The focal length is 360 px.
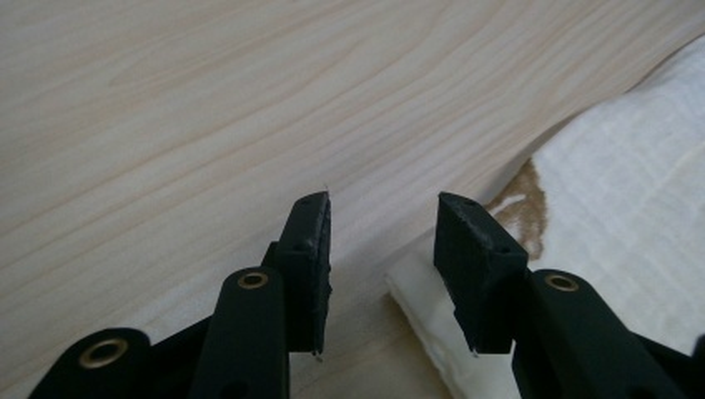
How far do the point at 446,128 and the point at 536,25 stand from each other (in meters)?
0.087

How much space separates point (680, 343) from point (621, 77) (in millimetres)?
119

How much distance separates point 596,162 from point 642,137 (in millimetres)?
27

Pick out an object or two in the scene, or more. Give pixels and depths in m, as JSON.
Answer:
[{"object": "cloth", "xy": [614, 225], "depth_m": 0.132}]

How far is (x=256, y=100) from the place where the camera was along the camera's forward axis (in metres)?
0.160

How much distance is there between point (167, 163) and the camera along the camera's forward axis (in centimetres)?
14.4

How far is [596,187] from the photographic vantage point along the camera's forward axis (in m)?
0.140

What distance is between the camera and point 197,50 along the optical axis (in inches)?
6.88

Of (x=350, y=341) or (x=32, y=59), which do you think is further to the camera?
(x=32, y=59)

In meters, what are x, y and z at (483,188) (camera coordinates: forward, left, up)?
(0.139, -0.050, 0.004)

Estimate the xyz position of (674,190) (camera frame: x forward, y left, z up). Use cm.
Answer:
(14.0, -12.5, 0.4)

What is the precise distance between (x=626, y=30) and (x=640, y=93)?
4.4 centimetres

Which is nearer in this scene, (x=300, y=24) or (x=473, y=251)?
(x=473, y=251)

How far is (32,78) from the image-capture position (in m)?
0.166

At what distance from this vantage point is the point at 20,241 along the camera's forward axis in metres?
0.129

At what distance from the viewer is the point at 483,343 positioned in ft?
0.252

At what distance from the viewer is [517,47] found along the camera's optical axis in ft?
0.582

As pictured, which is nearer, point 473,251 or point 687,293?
point 473,251
